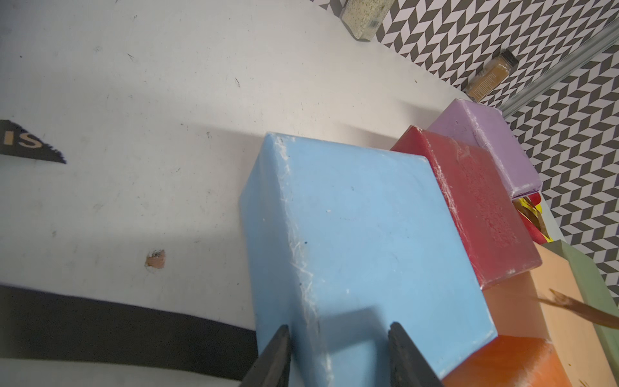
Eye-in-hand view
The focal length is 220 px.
From the viewpoint of this photo, the spot at pixel column 124, row 108 is 154 mm away.
Going straight from the spot at pixel column 528, row 46 to the spot at pixel column 278, row 250 covers 778 mm.
Along the camera's viewing axis, the spot at pixel column 140, row 298 is 120 mm out.
The distance between the lens and the spot at pixel column 405, row 74 is 452 mm.
The image puts the spot at pixel column 137, row 237 at a depth of 129 mm.
Of the spot at pixel column 528, row 46 and the spot at pixel column 98, row 211, the lower depth value goes to the spot at pixel column 98, row 211.
Measured from the camera, the spot at pixel column 278, row 250 is 108 mm away.
